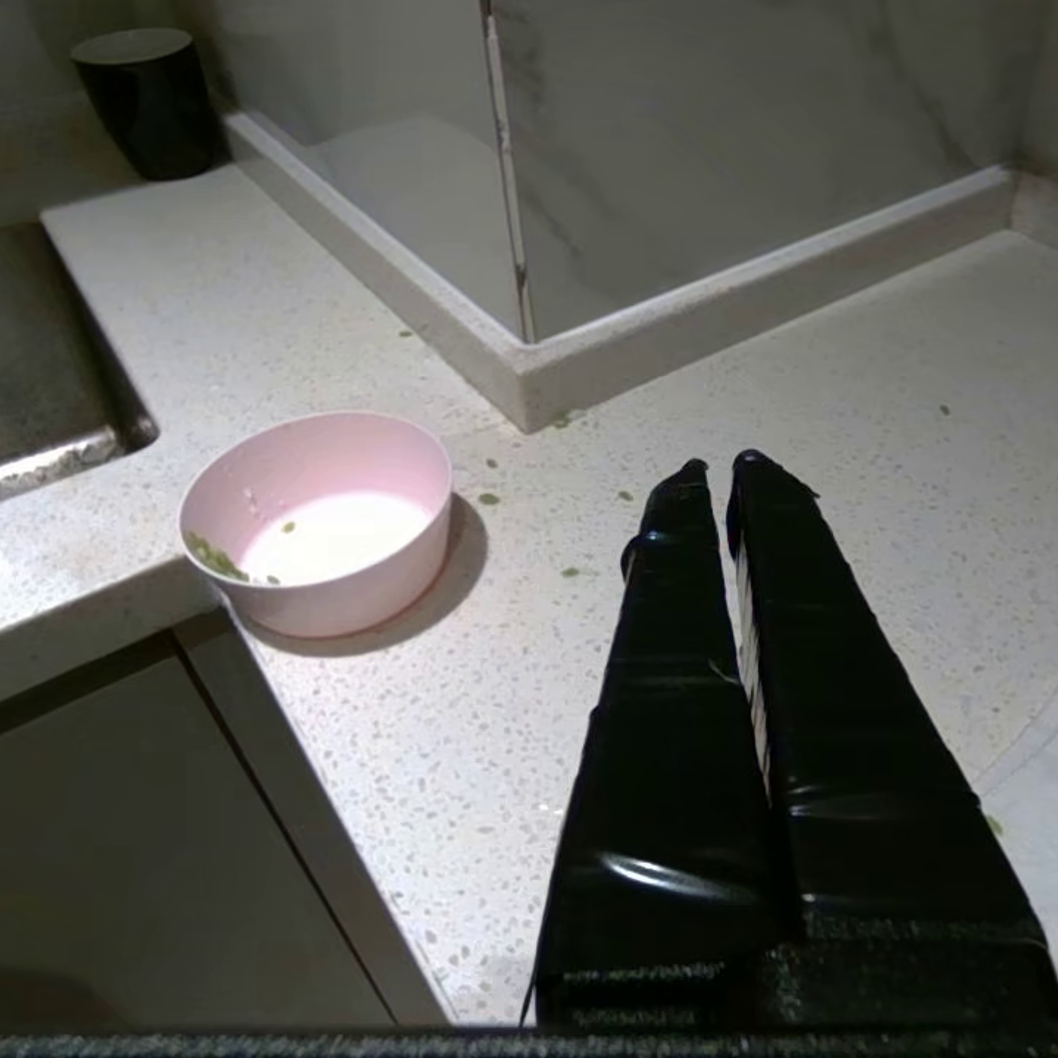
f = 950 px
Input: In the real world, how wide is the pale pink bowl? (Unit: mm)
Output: 121
